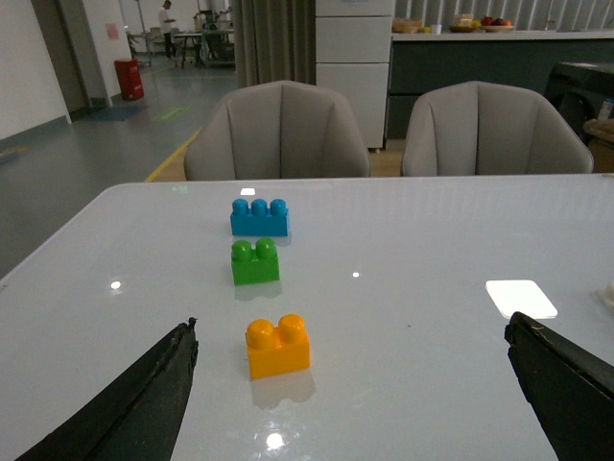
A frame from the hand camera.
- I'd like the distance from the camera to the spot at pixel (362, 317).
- Close to 47.6 cm.
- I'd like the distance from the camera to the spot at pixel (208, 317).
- Close to 48.3 cm.
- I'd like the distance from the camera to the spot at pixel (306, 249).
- Close to 61.9 cm.
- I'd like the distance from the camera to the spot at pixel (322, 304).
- Close to 50.0 cm.
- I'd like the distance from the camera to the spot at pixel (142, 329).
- Close to 46.8 cm.
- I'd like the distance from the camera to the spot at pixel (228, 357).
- Close to 42.4 cm.
